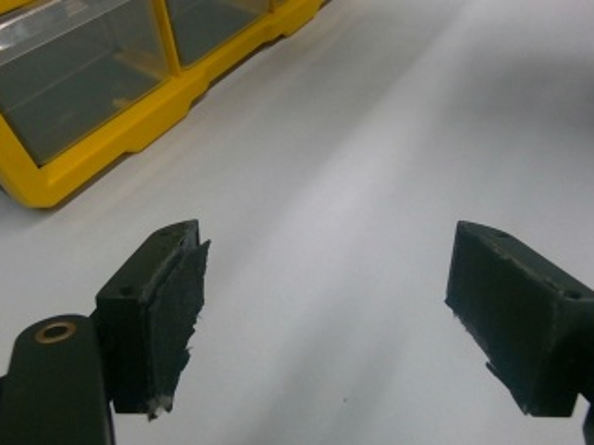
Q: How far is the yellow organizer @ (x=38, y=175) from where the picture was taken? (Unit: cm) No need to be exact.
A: The yellow organizer @ (x=38, y=175) sits about 22 cm away.
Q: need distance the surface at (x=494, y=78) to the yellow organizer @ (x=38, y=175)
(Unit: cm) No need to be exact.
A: Around 35 cm.
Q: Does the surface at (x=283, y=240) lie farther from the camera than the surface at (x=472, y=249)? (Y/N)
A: Y
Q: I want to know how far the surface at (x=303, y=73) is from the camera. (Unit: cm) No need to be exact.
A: Looks like 35 cm.
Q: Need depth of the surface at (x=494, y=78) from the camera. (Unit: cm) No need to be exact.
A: The surface at (x=494, y=78) sits about 35 cm away.
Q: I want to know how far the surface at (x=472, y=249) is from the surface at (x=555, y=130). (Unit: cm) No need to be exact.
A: About 28 cm apart.
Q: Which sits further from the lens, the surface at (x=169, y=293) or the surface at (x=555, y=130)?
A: Looks like the surface at (x=555, y=130).
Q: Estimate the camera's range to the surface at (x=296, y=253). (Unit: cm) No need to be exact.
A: Roughly 24 cm.
